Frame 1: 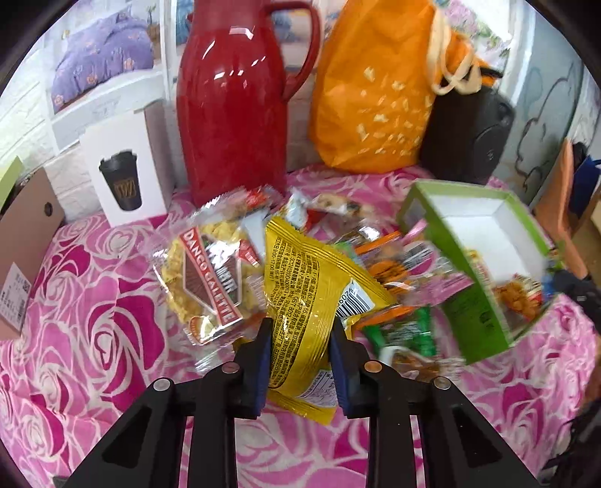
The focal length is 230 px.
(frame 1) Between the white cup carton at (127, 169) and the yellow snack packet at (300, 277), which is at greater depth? the white cup carton
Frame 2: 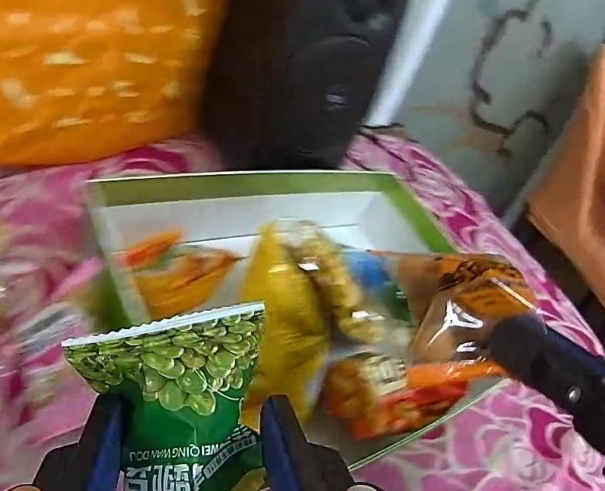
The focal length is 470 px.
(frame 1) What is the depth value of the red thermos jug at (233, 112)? 19.3 cm
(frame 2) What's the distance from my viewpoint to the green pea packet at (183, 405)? 10.7 cm
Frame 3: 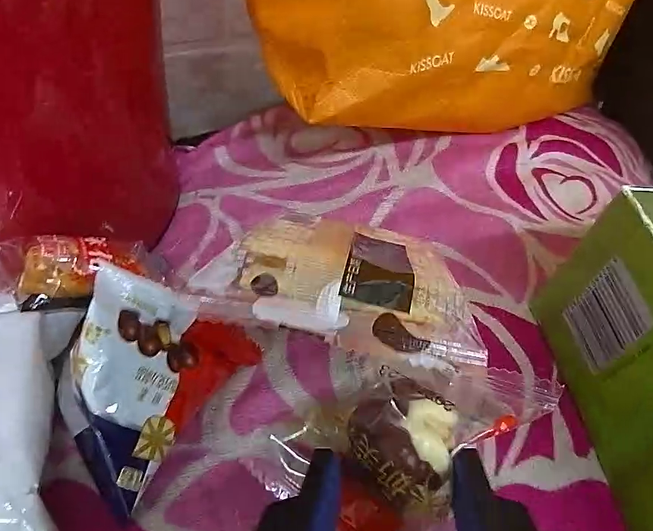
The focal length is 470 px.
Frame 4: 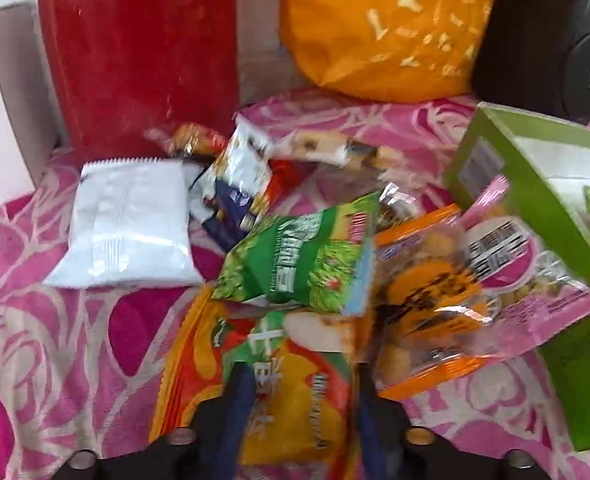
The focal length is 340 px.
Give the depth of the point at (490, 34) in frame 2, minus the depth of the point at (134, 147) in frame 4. 51.8 cm
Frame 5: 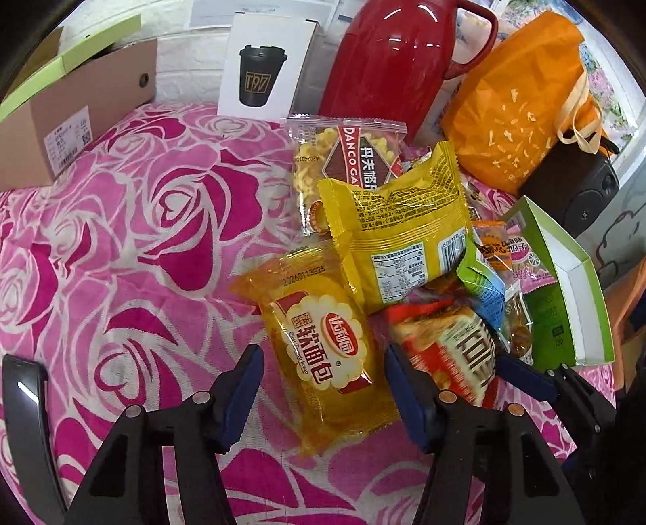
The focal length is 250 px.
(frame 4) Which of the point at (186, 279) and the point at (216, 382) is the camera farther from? the point at (186, 279)
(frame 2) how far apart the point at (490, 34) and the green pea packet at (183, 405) 81.4 cm
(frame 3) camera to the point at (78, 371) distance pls 10.1 cm
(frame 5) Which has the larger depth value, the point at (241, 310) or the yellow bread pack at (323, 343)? the point at (241, 310)
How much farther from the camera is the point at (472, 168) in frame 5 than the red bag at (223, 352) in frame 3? 16.4 cm
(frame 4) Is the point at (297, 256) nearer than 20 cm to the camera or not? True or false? true
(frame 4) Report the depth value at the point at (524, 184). 15.6 cm
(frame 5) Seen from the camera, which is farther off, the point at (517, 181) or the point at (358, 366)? the point at (517, 181)
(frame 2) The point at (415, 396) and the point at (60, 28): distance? 34.6 cm
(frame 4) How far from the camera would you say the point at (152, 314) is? 14.6 cm
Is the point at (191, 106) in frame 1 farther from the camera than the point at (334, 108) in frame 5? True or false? false
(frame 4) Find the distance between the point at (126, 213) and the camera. 14.8 cm
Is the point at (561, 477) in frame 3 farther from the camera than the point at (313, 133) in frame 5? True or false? false
